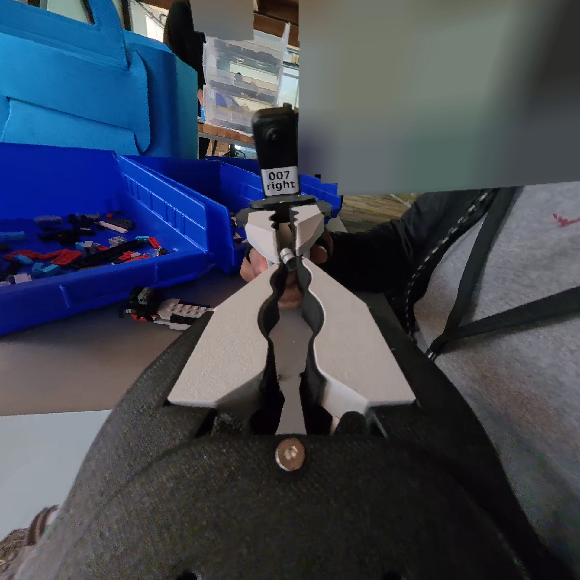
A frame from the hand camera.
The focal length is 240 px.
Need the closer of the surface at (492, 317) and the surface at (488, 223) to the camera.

the surface at (492, 317)

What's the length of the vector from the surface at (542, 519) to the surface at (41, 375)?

37.0 cm

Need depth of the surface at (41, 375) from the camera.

18.9 cm

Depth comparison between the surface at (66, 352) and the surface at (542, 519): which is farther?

the surface at (66, 352)

